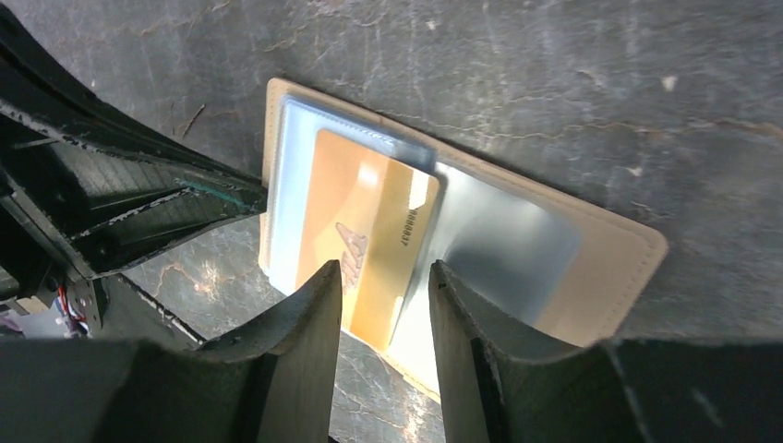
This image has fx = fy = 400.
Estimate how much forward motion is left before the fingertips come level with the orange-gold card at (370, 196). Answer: 2.3 cm along the approach axis.
